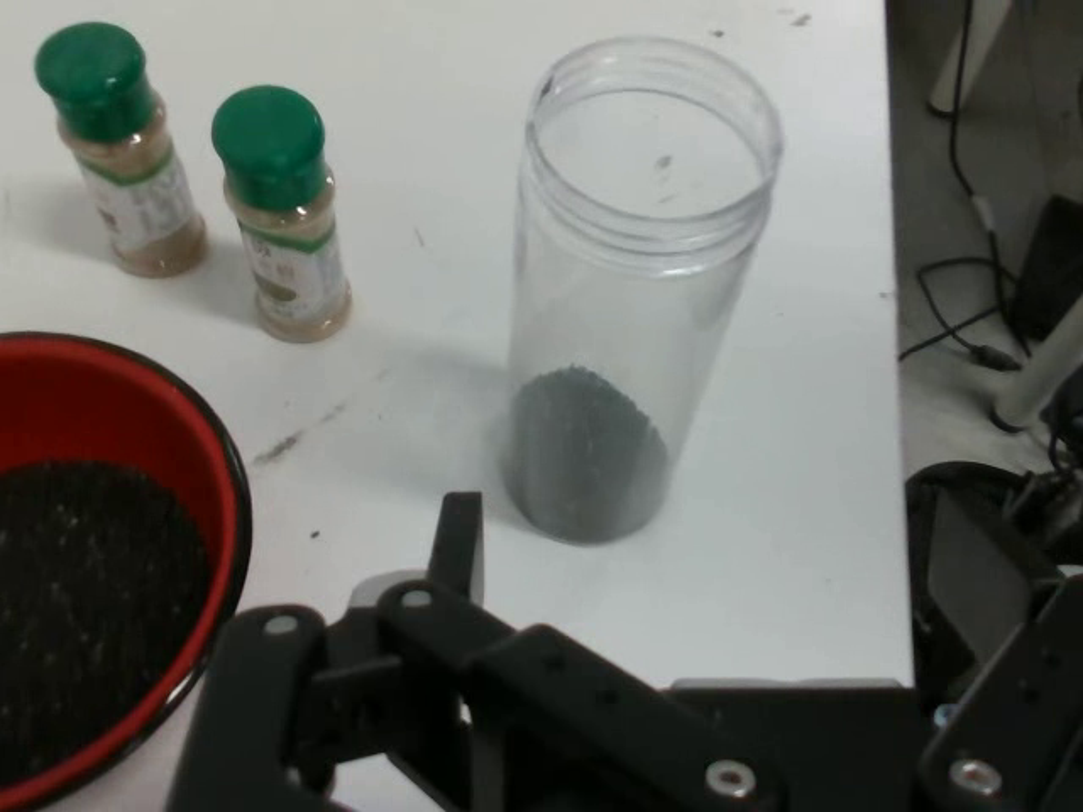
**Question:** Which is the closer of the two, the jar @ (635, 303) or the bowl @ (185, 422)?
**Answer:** the jar

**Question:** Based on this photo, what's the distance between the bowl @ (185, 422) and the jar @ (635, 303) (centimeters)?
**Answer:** 15.8 centimetres

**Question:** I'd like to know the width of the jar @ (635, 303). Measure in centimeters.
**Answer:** 6.2 centimetres

